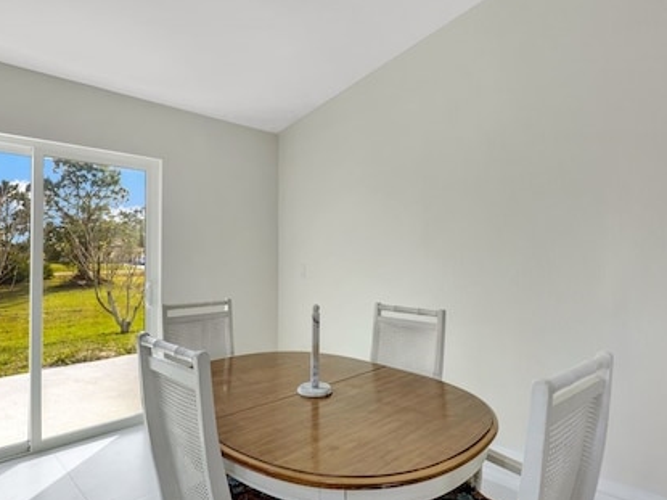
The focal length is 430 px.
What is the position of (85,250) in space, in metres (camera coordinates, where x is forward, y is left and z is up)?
(2.85, 1.63, 0.00)

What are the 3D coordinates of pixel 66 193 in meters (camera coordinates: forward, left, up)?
(2.78, 1.72, 0.36)

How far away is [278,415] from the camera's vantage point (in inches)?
59.4

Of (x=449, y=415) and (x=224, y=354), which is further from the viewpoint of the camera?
(x=224, y=354)

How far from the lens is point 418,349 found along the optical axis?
2228 mm

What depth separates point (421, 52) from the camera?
9.28 feet

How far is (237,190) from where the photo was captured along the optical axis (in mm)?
3563

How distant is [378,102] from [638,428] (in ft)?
8.11

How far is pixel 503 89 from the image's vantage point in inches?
96.9

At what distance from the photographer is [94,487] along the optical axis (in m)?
2.28

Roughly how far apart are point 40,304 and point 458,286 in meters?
2.59

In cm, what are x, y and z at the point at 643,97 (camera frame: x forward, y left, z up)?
(200, -147, 72)

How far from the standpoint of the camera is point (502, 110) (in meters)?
2.47

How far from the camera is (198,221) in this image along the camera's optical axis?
3.33 metres

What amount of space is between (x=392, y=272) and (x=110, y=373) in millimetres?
2077

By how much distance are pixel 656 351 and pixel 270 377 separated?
1.80m

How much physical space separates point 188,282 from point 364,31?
2.14 meters

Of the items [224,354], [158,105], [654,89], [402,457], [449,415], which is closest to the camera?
[402,457]

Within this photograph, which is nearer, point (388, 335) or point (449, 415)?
point (449, 415)

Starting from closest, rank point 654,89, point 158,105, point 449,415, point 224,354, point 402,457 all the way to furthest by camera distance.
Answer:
point 402,457, point 449,415, point 654,89, point 224,354, point 158,105

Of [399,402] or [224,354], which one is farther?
[224,354]

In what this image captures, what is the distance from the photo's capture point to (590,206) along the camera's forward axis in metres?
2.17

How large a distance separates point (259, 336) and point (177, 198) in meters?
1.36
